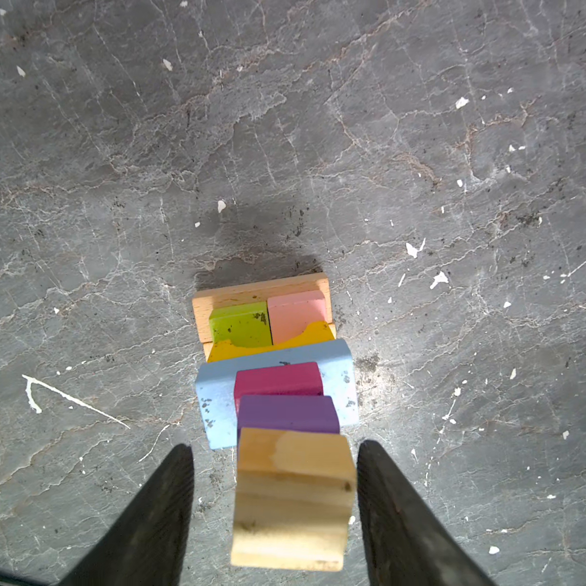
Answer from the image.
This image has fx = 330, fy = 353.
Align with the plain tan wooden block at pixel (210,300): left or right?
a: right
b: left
b
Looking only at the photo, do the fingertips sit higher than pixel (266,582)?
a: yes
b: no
a
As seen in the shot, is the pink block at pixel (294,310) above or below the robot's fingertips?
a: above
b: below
a
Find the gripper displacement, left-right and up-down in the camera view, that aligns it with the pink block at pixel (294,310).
1 centimetre right, then 0 centimetres up
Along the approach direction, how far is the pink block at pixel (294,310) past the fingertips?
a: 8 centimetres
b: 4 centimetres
a
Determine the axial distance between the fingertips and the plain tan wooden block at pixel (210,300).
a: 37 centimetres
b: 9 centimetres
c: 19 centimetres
b
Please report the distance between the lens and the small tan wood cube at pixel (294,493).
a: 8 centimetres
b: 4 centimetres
a
